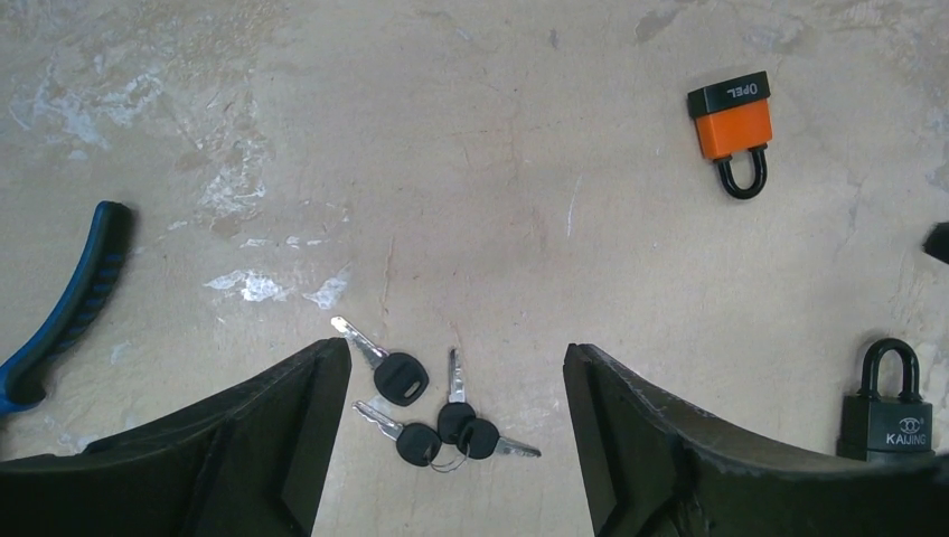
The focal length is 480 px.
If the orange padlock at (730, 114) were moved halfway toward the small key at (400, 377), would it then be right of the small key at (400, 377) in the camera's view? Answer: yes
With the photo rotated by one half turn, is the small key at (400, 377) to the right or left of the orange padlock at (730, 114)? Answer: right
